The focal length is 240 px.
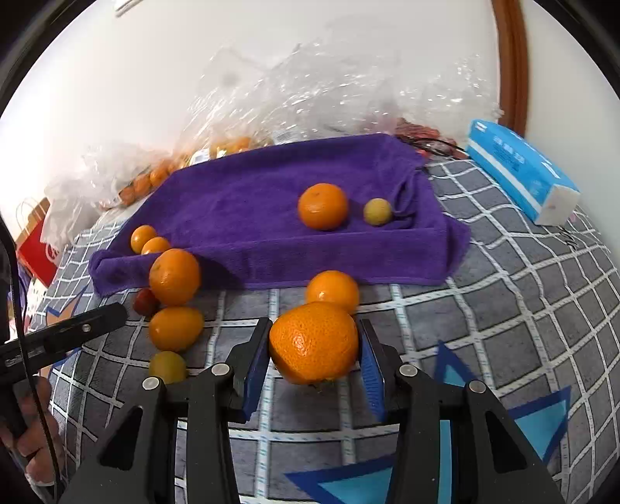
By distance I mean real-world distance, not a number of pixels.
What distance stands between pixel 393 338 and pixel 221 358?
0.354 ft

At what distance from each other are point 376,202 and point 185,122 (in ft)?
1.26

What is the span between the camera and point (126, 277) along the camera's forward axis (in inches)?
7.19

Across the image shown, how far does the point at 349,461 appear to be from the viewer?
0.09 meters

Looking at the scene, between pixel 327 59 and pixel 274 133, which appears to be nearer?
pixel 327 59

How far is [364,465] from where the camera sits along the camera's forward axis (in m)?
0.08

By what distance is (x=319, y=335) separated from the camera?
9.5 centimetres

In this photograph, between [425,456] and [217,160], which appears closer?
[425,456]

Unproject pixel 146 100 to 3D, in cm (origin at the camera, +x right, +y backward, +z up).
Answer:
(-37.0, -33.4, 36.1)

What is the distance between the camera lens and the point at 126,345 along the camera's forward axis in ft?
0.48

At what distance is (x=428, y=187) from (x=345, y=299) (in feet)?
0.40

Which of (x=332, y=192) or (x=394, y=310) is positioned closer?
(x=394, y=310)

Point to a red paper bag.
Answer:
(35, 248)

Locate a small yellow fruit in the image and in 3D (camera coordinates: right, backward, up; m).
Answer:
(377,211), at (0.051, -0.186, 0.042)

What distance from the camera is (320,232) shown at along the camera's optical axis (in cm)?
20.1

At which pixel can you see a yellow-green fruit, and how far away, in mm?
(167, 366), 116 mm

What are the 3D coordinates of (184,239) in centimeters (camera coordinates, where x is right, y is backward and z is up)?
(-14.1, -23.1, 2.7)

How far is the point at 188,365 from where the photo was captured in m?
0.14

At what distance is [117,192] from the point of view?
0.32 metres

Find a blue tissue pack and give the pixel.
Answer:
(523, 171)

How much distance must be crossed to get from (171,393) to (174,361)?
0.07 metres
